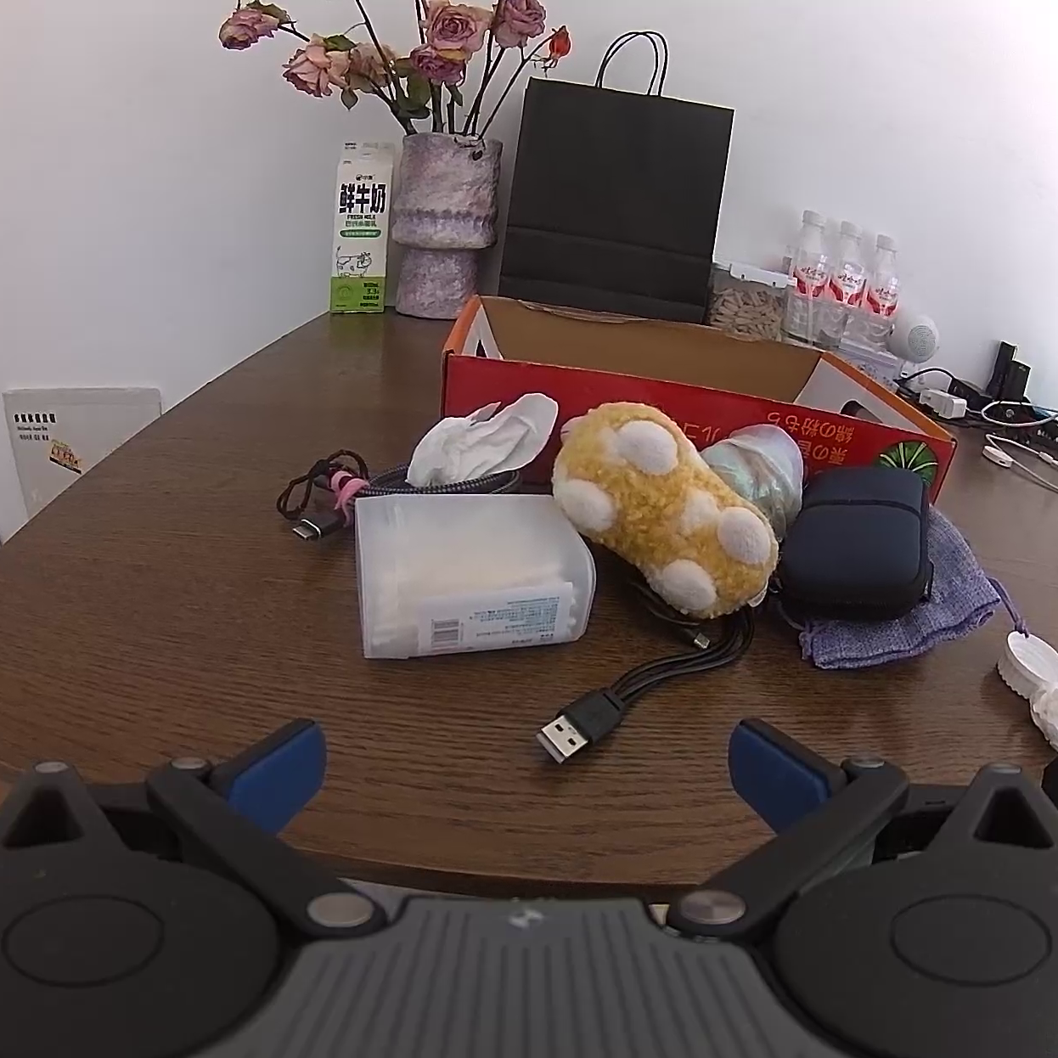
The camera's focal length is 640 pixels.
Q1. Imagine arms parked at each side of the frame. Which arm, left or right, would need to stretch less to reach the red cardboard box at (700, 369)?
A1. Right

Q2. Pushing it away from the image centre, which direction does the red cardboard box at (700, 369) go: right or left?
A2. Right

